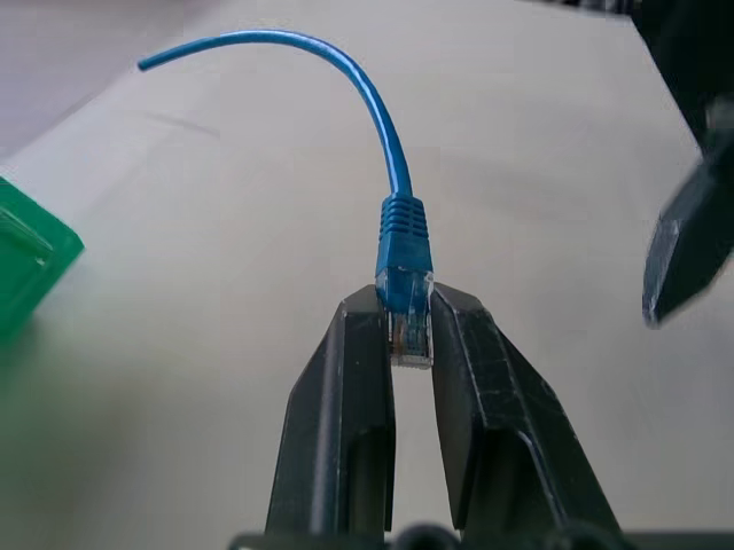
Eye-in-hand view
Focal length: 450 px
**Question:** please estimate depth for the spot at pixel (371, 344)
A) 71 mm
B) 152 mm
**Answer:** A

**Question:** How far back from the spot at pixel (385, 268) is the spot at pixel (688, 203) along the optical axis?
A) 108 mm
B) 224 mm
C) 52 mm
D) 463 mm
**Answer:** C

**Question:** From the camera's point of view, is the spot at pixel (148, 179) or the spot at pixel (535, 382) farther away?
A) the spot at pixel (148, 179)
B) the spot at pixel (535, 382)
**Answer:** A

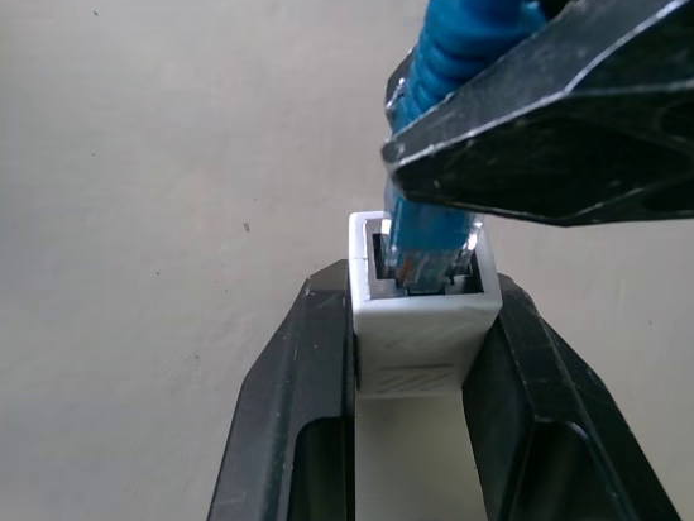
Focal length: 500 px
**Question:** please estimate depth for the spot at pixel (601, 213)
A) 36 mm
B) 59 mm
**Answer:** B

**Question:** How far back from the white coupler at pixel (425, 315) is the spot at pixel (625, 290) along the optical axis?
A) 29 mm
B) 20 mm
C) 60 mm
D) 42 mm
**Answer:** D

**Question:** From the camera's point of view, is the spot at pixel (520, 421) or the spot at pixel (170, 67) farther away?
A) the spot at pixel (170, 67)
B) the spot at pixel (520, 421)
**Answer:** A

